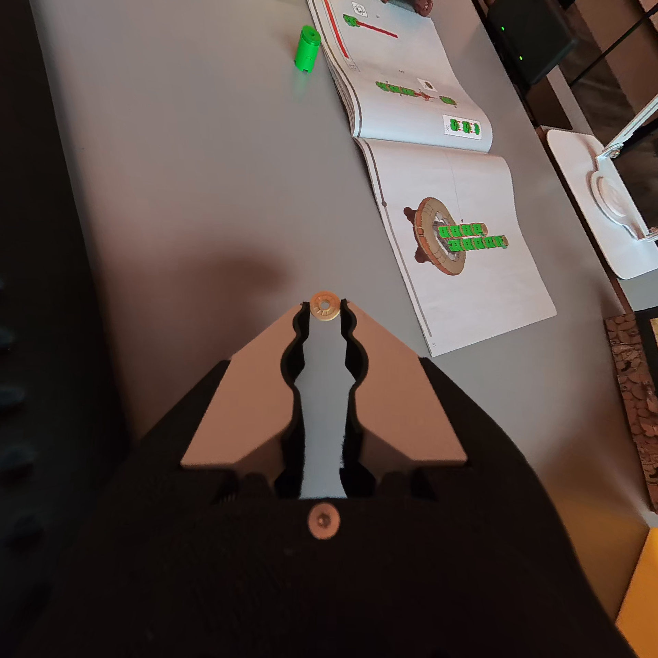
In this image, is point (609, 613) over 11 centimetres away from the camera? yes
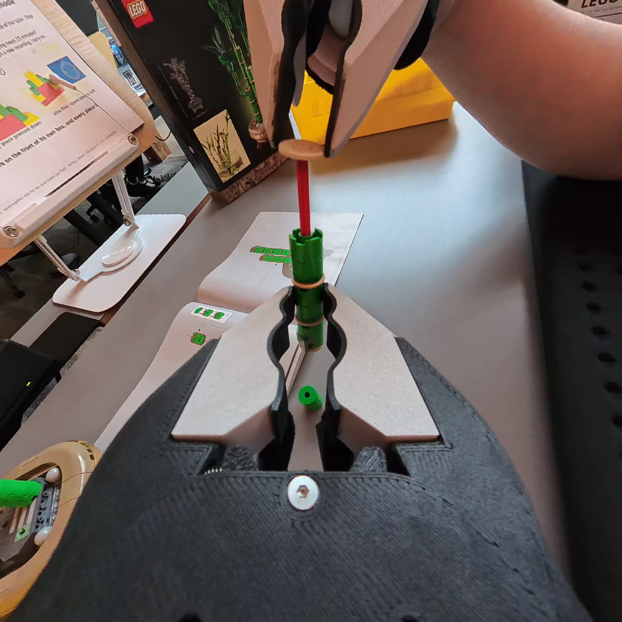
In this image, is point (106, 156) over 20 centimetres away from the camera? yes
